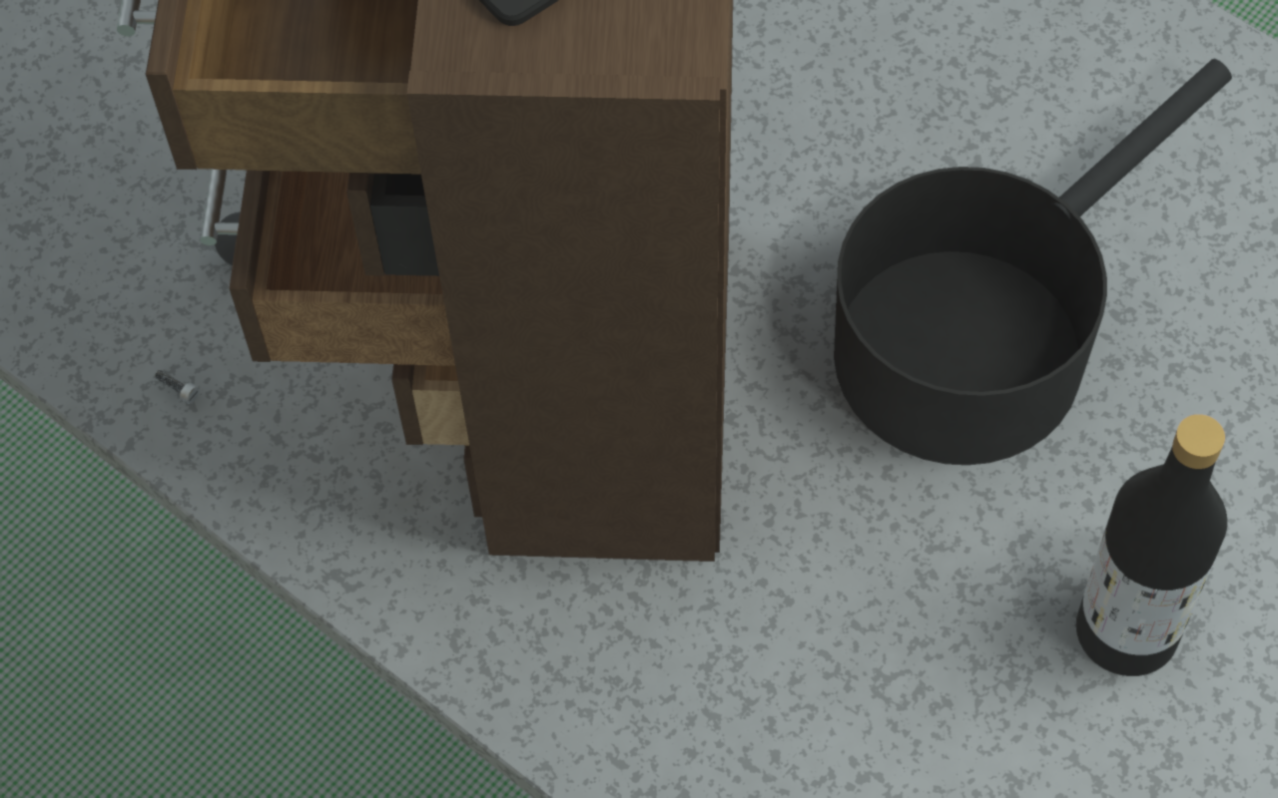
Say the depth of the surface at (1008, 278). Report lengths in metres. 1.94 metres from the camera.
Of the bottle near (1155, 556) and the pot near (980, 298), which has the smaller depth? The bottle is closer to the camera.
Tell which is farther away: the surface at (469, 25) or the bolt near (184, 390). The bolt near (184, 390) is further.
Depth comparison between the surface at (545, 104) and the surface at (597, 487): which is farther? The surface at (597, 487) is further away.
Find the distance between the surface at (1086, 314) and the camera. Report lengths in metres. Depth: 1.87 metres.
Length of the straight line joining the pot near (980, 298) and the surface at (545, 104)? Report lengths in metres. It's about 0.69 metres.
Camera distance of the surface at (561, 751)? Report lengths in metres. Maybe 1.76 metres.
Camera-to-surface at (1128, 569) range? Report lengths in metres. Depth: 1.64 metres.
